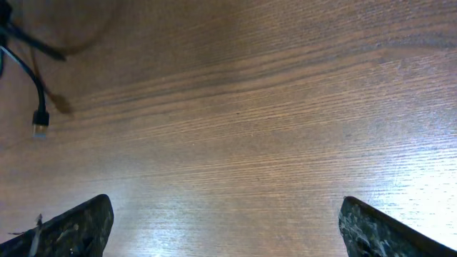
To line up with the small plug, the gripper must shift left.
The approach-axis offset between the TCP and the small plug is 8.0 inches.
